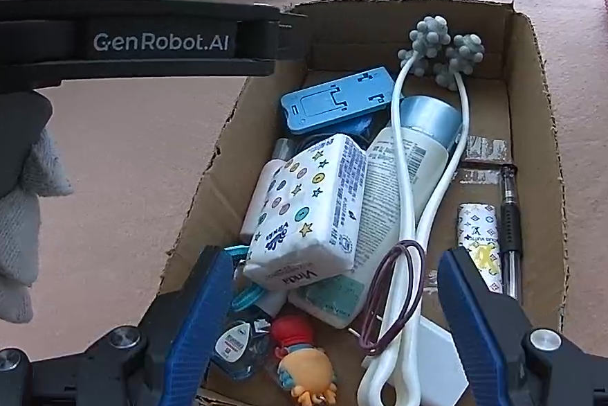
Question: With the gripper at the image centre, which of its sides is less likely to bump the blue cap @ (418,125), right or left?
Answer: left

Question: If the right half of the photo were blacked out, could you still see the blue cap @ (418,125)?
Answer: no

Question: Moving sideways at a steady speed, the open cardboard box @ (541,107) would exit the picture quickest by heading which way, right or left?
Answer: right

